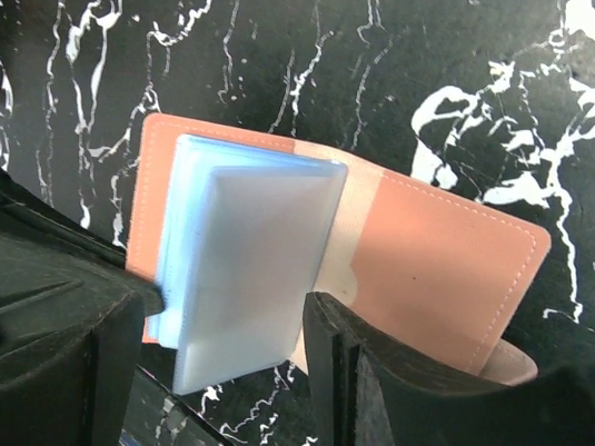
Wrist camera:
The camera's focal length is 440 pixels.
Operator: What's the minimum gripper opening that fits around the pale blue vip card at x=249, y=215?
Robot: 0.065 m
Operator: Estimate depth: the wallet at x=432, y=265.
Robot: 0.156 m
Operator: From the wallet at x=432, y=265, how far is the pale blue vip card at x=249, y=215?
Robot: 0.068 m
